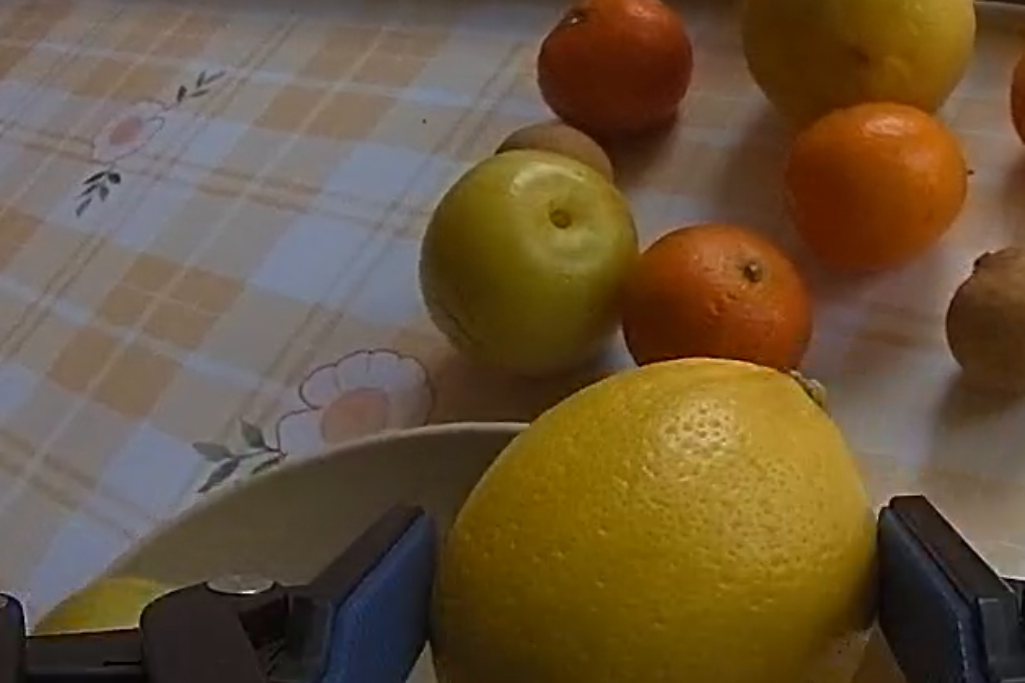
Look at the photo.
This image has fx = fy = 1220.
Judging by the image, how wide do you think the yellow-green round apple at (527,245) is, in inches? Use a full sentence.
A gripper closing on the yellow-green round apple at (527,245) needs an opening of about 1.7 inches.
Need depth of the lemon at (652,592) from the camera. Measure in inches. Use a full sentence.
Seen from the camera, the lemon at (652,592) lies at a depth of 5.0 inches.
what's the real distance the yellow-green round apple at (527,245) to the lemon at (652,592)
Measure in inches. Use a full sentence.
The 3D distance between the yellow-green round apple at (527,245) and the lemon at (652,592) comes to 4.8 inches.
